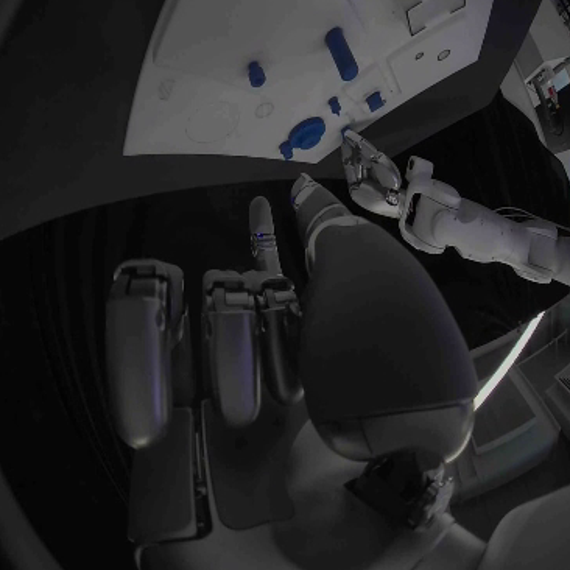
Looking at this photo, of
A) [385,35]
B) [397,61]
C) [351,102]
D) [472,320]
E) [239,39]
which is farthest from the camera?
[472,320]

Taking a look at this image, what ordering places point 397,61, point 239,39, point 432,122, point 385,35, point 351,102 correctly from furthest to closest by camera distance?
point 432,122 → point 351,102 → point 397,61 → point 385,35 → point 239,39

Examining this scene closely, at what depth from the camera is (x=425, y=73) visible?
7.93 inches

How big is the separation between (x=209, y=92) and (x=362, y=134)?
361 millimetres

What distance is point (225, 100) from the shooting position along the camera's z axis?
0.173 m

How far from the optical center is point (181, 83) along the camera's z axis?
0.429 ft

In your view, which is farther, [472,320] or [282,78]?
[472,320]

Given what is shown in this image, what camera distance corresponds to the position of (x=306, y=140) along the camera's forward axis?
0.290m

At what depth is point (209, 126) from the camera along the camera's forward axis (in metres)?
0.201

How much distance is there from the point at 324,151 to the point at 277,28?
329mm

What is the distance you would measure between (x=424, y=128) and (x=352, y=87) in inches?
17.72

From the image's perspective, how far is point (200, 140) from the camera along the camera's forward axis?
0.708ft

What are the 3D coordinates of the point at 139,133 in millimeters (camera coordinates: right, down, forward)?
(-148, -112, 156)

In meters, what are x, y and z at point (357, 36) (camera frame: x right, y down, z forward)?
(0.061, -0.177, 0.124)

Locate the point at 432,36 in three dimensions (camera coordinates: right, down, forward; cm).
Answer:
(16.6, -22.7, 12.9)

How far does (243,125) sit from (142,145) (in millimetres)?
121

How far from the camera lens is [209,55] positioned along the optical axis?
10.7 cm

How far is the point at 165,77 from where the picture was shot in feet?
0.387

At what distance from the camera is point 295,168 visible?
1.495 feet

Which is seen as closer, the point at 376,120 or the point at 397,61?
the point at 397,61

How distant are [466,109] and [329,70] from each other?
594 mm

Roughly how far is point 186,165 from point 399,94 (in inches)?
13.83

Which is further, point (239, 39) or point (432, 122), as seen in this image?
point (432, 122)
